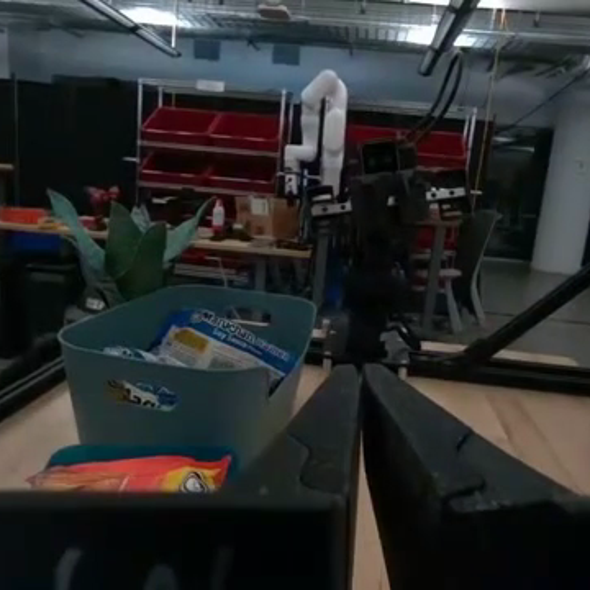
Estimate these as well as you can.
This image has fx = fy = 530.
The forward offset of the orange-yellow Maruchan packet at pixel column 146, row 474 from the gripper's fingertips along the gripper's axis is 170 mm.
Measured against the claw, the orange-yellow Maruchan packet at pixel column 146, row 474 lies left.
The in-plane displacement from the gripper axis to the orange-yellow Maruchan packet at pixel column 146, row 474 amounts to 115 mm to the left and 155 mm down.
